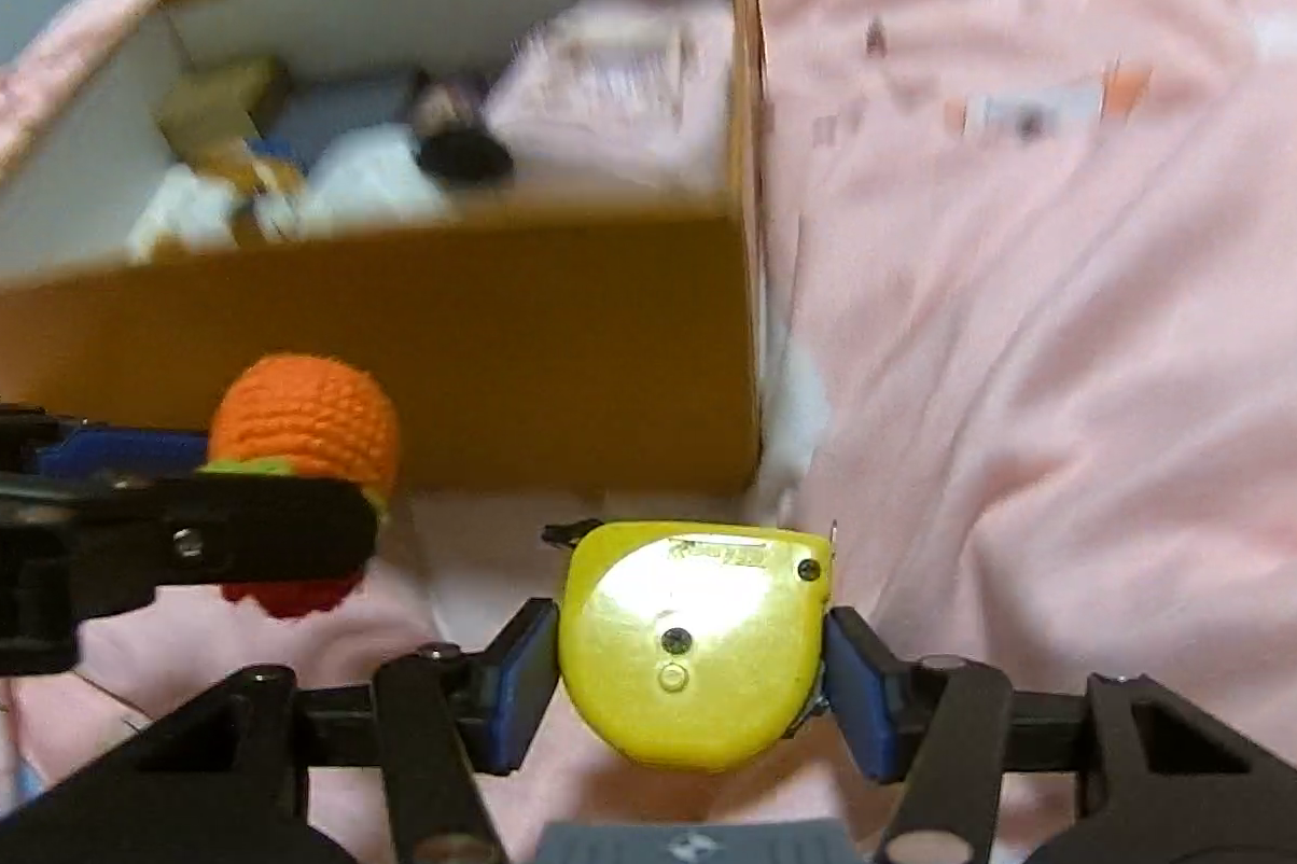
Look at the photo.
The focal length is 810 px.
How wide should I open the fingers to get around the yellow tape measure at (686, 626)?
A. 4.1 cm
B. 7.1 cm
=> A. 4.1 cm
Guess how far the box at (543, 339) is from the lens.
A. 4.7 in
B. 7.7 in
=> B. 7.7 in
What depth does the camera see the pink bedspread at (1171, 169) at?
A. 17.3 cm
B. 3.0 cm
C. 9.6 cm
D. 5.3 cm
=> A. 17.3 cm
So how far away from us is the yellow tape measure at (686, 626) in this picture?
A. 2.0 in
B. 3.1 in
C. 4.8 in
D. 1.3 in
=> C. 4.8 in
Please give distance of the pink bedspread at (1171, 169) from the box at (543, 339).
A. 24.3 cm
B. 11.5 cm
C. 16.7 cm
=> C. 16.7 cm
